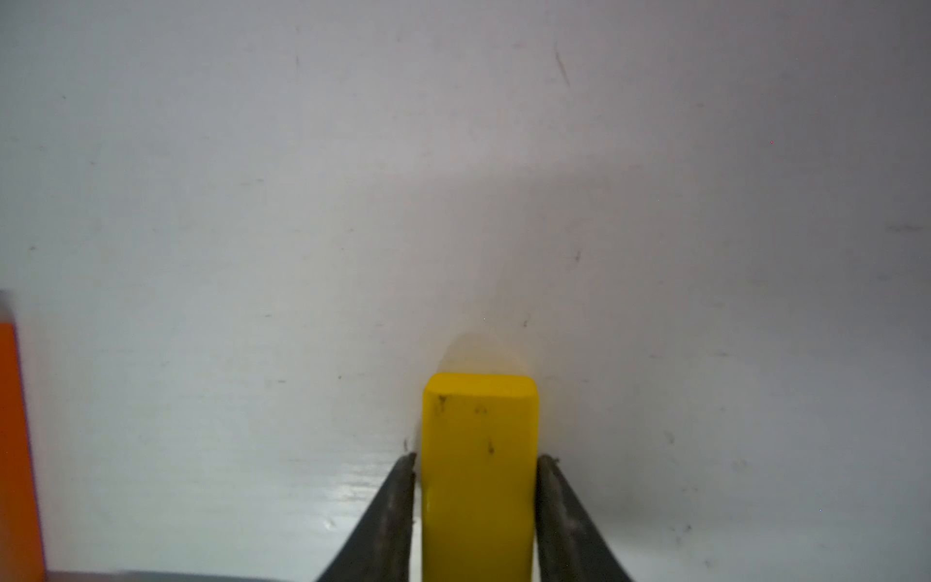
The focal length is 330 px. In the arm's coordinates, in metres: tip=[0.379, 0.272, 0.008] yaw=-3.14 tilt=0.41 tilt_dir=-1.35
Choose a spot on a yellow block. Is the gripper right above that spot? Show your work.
Yellow block: at (480, 411)
Where the gripper would land: (482, 478)
Error right in the picture ≈ 0.000 m
Error up in the picture ≈ 0.026 m
Picture right, in the arm's axes = (cos(yaw), sin(yaw)) = (cos(-3.14), sin(-3.14)) = (-1.000, -0.002)
Picture up, in the arm's axes = (-sin(yaw), cos(yaw)) = (0.002, -1.000)
Move = error right · picture right + error up · picture up = 0.000 · (-1.000, -0.002) + 0.026 · (0.002, -1.000) = (0.000, -0.026) m
Goal = tip + move = (0.379, 0.272) + (0.000, -0.026) = (0.379, 0.246) m
Distance to move = √(0.000² + (-0.026)²) = 0.026 m
Lined up (within 0.02 m)? 0.026 ≥ 0.02, so no
